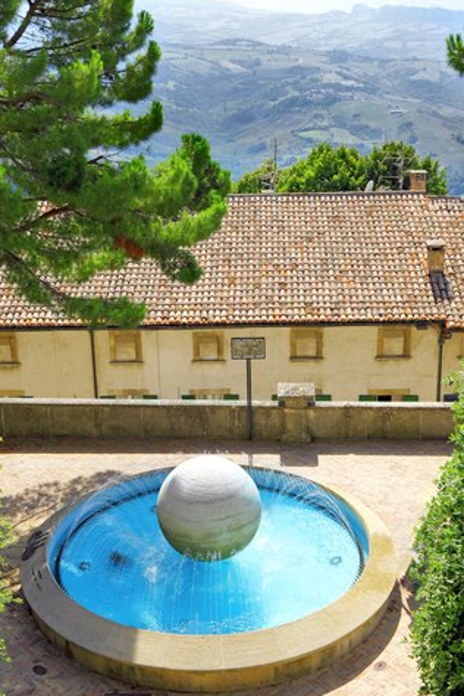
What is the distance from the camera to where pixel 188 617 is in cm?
1105

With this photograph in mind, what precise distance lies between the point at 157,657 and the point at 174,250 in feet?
27.6

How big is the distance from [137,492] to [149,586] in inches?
114

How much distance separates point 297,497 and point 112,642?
194 inches

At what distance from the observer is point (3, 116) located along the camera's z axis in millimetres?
13594

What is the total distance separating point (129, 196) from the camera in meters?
14.2

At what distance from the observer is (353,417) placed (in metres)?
16.2

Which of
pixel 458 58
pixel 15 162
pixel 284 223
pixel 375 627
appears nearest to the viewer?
pixel 375 627

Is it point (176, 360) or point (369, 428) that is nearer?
point (369, 428)

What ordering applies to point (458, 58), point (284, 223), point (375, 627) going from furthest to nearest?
point (284, 223)
point (458, 58)
point (375, 627)

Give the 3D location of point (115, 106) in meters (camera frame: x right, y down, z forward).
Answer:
(-2.44, -5.04, 16.33)

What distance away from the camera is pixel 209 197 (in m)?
16.3

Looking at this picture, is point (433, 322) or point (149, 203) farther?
point (433, 322)

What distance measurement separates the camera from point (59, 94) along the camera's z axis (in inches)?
538

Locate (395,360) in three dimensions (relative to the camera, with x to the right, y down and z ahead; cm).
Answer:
(500, 37, 2437)

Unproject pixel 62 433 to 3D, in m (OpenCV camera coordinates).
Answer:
(-3.54, 1.79, 16.69)

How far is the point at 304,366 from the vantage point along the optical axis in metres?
24.5

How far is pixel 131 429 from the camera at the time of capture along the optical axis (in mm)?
16548

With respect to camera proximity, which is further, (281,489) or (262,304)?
(262,304)

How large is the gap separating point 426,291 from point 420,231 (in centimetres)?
298

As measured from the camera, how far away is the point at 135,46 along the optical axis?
16047 mm

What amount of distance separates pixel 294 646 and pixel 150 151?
32.4 feet

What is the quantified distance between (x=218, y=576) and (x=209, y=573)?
5.4 inches
